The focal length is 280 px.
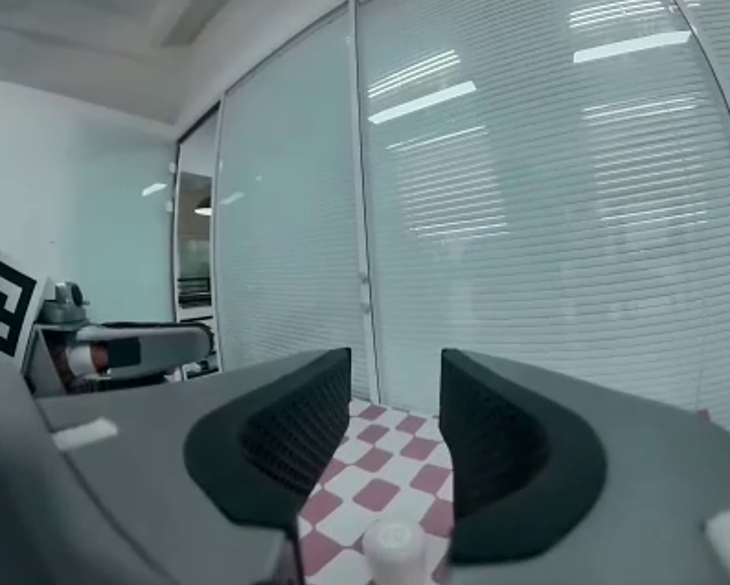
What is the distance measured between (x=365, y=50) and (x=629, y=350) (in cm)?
137.8

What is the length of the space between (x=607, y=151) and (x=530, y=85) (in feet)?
0.964

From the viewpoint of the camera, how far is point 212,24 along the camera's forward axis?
1.836 meters

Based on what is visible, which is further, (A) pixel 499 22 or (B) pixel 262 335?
(B) pixel 262 335

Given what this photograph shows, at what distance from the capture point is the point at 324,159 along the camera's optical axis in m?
1.037

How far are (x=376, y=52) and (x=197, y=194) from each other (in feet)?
8.090

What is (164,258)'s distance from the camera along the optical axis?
2.426 m

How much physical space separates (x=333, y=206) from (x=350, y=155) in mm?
208

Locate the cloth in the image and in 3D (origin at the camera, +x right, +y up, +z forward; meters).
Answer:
(409, 446), at (0.115, -0.443, 0.781)

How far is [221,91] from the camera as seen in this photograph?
5.340ft

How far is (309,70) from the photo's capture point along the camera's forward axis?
1053 millimetres

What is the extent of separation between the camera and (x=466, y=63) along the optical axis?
2.123 ft

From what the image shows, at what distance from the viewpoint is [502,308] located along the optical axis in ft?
2.387

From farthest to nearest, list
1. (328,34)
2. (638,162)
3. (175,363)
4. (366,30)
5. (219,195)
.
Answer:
1. (219,195)
2. (328,34)
3. (366,30)
4. (638,162)
5. (175,363)

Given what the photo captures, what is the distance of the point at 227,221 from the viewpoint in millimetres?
1586

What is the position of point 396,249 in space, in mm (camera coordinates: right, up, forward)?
(101, 139, 899)

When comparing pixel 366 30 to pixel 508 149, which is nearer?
pixel 508 149

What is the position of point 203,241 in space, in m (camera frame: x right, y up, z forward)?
(-1.644, 0.441, 2.636)

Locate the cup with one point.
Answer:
(392, 552)
